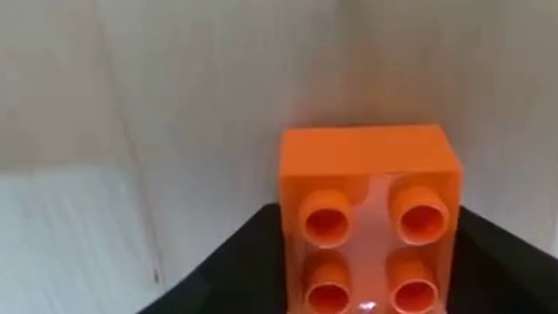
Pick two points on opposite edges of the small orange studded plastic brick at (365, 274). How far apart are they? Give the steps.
Real span ≈ 3.0 cm
Edges: (287, 274), (448, 274)
Apparent span = 448 - 287 = 161 px
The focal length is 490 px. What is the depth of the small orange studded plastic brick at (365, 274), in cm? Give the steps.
Distance = focal length * real span / apparent span = 490 * 3.0 / 161 = 9.1 cm
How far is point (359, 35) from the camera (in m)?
0.095
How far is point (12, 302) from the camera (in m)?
0.118
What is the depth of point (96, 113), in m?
0.100
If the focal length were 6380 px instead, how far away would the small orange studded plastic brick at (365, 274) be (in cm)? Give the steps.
Distance = focal length * real span / apparent span = 6380 * 3.0 / 161 = 118.9 cm
